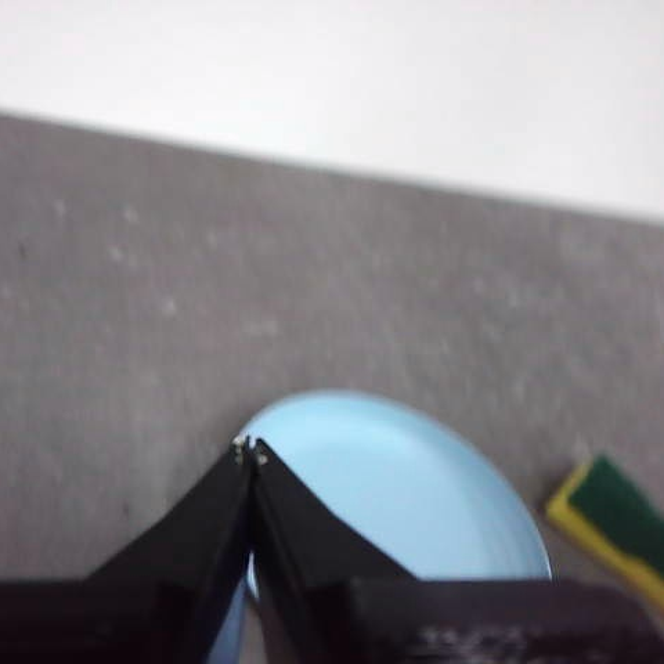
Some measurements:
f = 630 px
Vertical direction from the gripper's centerline to the sponge in wrist view: down
Vertical direction from the gripper's centerline to the plate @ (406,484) in wrist view: down
end effector approach offset of the sponge (mm): 258
